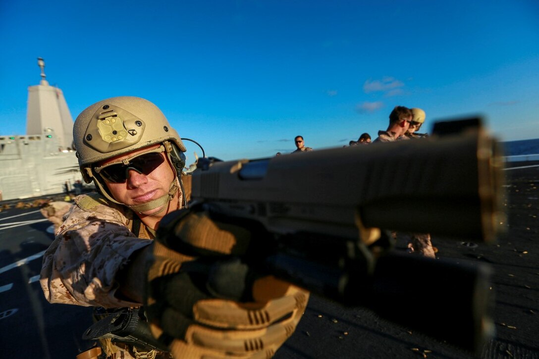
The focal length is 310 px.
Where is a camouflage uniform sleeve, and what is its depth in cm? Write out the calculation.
Pixel: (89, 256)
Opposite edges: (67, 303), (111, 206)
Span in pixels = √((111 - 67)² + (303 - 206)²) = 107 px
Physical span ≈ 20.9 cm
Depth = focal length × physical span / span in pixels = 310 × 20.9 / 107 = 60.6 cm
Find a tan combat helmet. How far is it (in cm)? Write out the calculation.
Pixel: (124, 138)
Opposite edges: (74, 126), (185, 151)
Span in pixels = √((185 - 74)² + (151 - 126)²) = 114 px
Physical span ≈ 29.3 cm
Depth = focal length × physical span / span in pixels = 310 × 29.3 / 114 = 79.7 cm
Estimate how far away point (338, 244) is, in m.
0.35
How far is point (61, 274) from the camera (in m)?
0.60
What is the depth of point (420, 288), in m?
0.34
